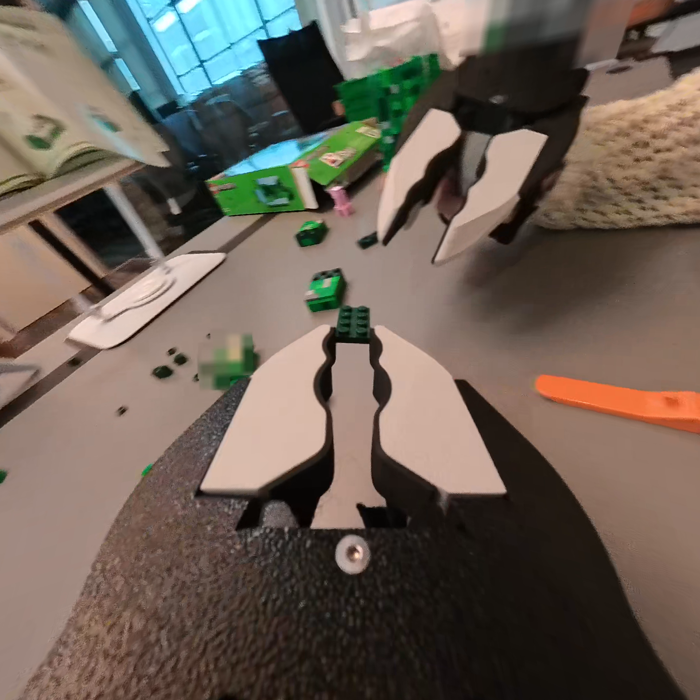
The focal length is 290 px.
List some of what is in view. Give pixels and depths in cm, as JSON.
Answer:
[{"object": "dark green plate", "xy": [354, 323], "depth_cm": 14.0}, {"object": "orange brick separator", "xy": [621, 403], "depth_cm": 15.1}, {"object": "green sub-assembly", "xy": [326, 290], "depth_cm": 29.4}]

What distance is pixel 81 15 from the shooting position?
4.162 metres

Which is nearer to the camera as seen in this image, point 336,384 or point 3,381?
point 336,384

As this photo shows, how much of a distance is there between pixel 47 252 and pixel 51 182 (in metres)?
3.628

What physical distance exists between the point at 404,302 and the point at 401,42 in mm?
556

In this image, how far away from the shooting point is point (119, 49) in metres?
4.443

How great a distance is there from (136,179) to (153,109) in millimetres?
3201

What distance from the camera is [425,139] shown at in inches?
7.14

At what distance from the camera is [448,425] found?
0.079m

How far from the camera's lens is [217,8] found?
3888 mm

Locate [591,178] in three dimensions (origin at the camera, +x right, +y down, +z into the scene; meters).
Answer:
(0.195, -0.138, 0.236)

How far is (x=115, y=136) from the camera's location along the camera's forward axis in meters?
0.377

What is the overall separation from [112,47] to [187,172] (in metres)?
3.897

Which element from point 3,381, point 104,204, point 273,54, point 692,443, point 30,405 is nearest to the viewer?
point 692,443

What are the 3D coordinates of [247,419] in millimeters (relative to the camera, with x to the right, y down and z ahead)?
(-28, 19, 80)

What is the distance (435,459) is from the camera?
70 mm

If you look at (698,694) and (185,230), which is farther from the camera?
(185,230)

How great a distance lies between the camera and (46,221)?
2749 millimetres
